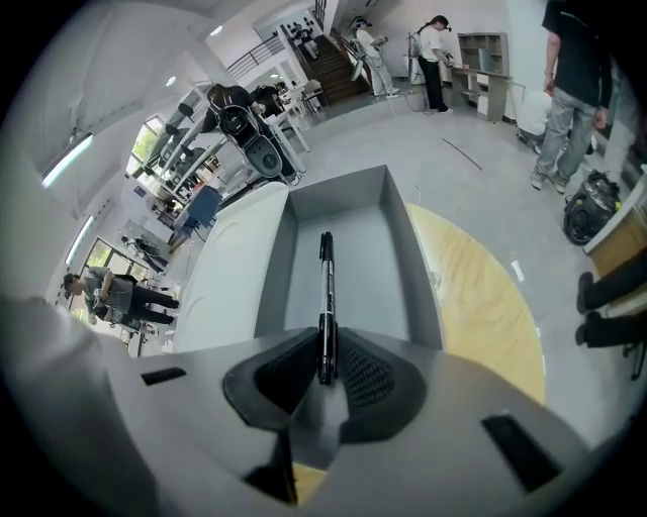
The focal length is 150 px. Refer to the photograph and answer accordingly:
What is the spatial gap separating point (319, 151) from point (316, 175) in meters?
0.67

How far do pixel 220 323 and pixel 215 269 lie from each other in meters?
0.06

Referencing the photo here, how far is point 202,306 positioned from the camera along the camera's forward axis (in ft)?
0.39

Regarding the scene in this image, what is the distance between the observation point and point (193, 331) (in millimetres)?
108

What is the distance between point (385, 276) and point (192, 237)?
4249 millimetres

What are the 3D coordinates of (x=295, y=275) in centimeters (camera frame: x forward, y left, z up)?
(17.4, 3.8, -2.4)

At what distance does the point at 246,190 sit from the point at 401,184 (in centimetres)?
223.1

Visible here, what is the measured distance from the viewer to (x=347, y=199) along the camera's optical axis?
171 mm

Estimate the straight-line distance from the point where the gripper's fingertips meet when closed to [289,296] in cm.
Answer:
6.5

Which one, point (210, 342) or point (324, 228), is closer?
point (210, 342)

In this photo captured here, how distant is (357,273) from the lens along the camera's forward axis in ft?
0.49

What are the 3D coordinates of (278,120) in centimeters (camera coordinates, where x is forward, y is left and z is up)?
(141.1, 58.9, 159.9)

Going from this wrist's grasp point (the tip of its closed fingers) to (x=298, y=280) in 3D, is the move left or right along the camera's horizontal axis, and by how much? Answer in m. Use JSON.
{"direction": "left", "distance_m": 0.027}

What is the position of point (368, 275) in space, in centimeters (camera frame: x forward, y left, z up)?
(14.5, -3.9, -2.0)

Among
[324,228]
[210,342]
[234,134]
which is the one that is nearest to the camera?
[210,342]

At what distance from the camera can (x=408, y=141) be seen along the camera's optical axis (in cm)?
138.4

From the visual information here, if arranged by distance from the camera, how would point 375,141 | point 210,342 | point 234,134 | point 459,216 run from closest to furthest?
point 210,342, point 459,216, point 234,134, point 375,141

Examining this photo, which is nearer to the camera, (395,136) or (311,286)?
(311,286)

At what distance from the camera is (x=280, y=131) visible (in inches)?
55.47

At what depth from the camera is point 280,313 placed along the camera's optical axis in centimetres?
13.8

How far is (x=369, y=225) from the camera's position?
0.17 m

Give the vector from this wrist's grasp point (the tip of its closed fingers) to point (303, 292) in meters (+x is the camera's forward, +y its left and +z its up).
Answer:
(0.055, 0.019, 0.012)

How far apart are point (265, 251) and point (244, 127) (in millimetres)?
1697

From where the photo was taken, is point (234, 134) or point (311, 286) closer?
point (311, 286)

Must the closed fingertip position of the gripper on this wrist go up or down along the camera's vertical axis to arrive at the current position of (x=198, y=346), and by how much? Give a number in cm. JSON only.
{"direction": "down", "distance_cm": 2.7}

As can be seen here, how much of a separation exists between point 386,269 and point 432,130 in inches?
90.99

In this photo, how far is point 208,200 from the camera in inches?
75.61
